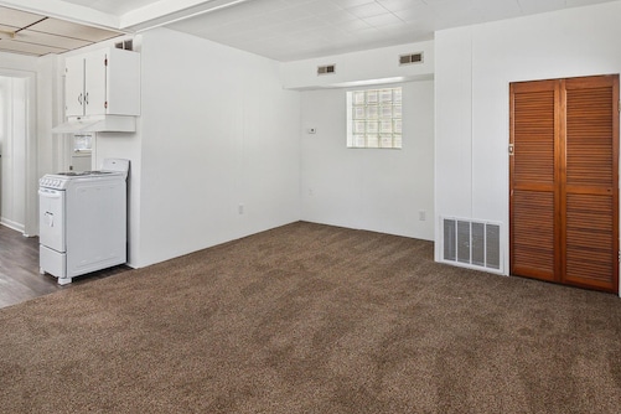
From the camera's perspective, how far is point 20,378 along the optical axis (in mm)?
2285

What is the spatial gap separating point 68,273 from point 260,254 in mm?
2091

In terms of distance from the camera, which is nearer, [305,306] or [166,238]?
[305,306]

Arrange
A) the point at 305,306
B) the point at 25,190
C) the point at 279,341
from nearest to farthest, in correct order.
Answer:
the point at 279,341 < the point at 305,306 < the point at 25,190

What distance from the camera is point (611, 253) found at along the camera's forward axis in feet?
12.4

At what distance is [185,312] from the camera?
10.7 ft

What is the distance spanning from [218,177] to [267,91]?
1727mm

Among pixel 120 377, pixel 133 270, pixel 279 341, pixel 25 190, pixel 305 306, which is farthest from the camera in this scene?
pixel 25 190

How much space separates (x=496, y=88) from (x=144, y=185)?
3.91 m

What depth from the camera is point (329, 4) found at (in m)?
3.69

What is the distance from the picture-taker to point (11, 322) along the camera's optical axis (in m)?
2.97

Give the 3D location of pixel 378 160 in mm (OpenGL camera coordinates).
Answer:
(1043, 730, -6205)

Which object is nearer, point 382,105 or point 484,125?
point 484,125

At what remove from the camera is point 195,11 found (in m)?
3.60

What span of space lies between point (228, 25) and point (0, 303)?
3497 millimetres

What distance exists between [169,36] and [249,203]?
2.53m

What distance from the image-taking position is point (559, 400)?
226cm

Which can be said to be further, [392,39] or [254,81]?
[254,81]

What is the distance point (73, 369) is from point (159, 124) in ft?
9.30

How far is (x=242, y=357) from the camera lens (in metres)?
2.60

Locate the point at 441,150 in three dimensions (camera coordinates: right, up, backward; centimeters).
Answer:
(148, 65, -458)

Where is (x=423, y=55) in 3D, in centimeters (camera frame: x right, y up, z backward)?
(143, 194, -506)

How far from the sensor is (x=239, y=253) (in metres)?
5.01
